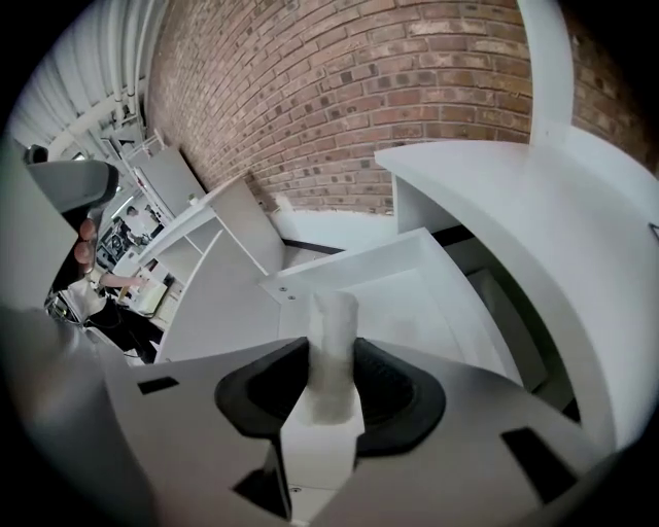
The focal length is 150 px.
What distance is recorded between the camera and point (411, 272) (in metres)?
0.259

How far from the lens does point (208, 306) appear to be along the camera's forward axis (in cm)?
15.2

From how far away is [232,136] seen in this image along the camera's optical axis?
0.788m

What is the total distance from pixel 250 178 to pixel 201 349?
128.5 cm

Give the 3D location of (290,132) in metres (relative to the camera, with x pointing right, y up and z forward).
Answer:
(-0.201, 0.644, 0.626)

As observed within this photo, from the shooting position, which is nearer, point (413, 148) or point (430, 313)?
point (413, 148)

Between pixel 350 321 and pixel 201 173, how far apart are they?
2.298 m

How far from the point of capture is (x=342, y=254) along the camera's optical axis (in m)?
0.238

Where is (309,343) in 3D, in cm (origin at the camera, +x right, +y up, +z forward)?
(-1.6, -5.9, 10.6)

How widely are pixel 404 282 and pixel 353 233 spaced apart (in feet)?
2.419

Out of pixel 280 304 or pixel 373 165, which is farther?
pixel 373 165

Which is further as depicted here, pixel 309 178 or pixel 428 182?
pixel 309 178

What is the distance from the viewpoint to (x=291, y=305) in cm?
29.9

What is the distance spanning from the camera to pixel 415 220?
230mm

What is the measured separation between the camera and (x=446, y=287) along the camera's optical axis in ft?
0.575

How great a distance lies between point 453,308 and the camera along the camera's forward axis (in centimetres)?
16.6

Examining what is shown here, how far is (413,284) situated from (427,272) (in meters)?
0.034

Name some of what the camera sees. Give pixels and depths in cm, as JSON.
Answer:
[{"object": "open drawer", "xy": [412, 277], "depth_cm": 25.2}]
